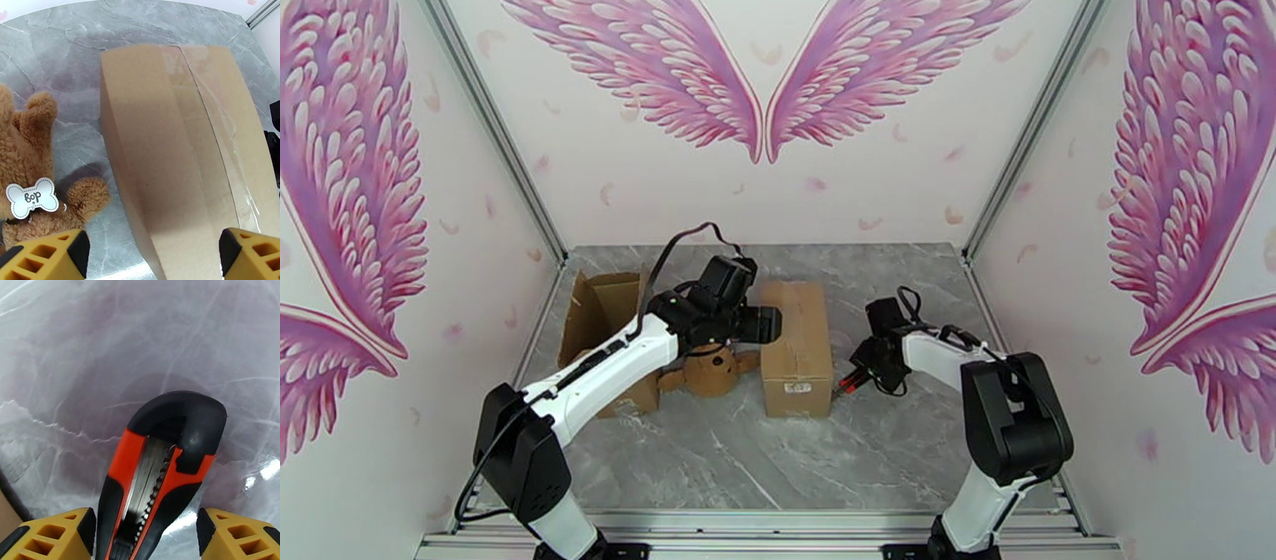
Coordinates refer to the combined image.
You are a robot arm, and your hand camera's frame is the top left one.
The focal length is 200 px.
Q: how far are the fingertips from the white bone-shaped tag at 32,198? 13.4 cm.
